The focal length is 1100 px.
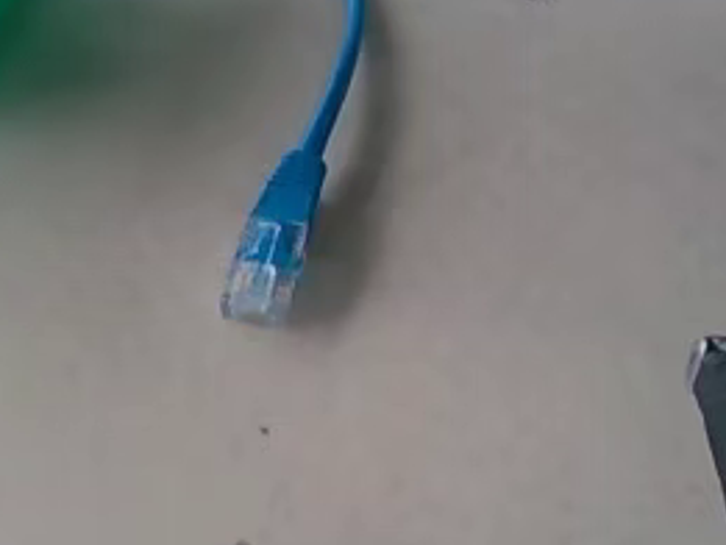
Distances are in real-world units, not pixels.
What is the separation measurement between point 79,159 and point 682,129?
0.134 meters

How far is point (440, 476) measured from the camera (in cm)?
17.4

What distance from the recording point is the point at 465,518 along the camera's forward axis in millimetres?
168

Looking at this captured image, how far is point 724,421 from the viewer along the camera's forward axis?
0.101 metres

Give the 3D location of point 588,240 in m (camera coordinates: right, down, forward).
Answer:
(0.043, -0.006, 0.223)

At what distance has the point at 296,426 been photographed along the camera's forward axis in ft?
0.583

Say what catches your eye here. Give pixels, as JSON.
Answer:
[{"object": "blue cable", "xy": [293, 193]}]

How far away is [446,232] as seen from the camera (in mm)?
220

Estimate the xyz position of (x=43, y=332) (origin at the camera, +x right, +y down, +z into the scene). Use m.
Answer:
(-0.056, 0.010, 0.185)

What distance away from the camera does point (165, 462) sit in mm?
168

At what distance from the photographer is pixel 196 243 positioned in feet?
0.684

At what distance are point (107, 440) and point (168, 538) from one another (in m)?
0.021

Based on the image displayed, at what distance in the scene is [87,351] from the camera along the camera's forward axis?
184mm
